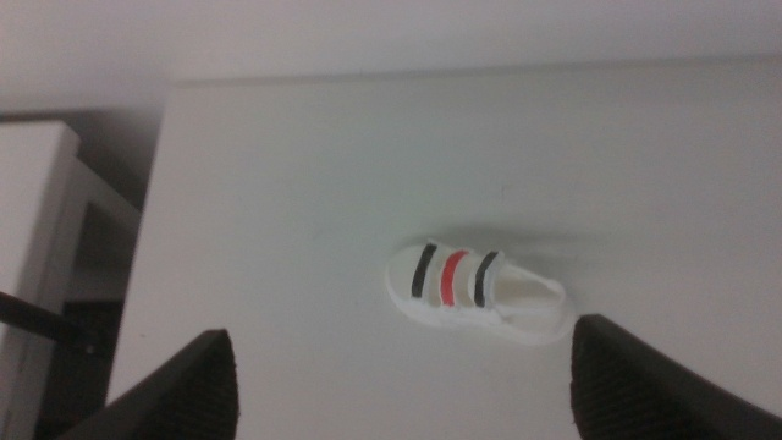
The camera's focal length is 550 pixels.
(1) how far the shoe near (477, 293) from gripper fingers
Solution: 24.2 centimetres.
